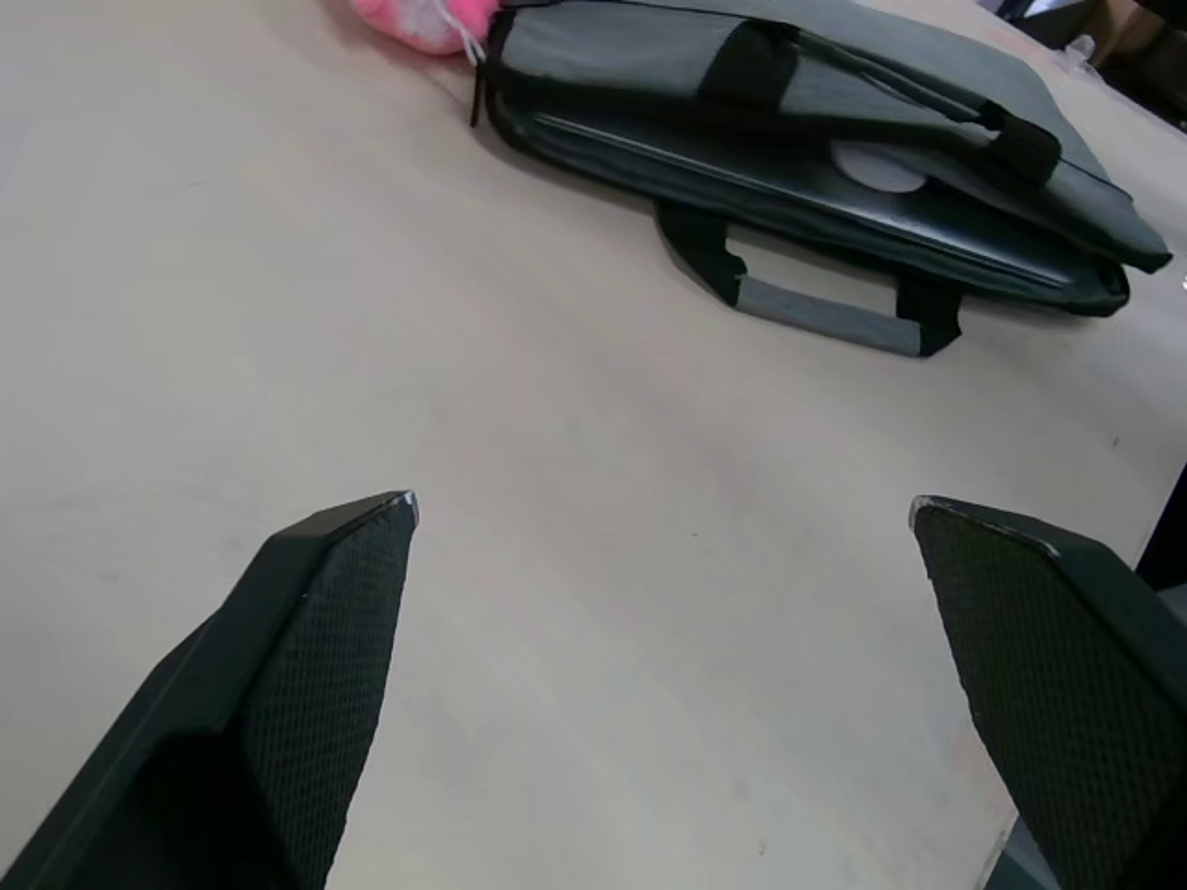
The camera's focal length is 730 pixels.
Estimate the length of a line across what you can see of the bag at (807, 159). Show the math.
Physical size ≈ 37.2 cm
Edges: (480, 70), (1169, 258)
Size in the image = √((1169 − 480)² + (258 − 70)²) = 714 px
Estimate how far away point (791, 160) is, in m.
0.372
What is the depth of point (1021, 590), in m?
0.078
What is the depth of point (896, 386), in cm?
33.0
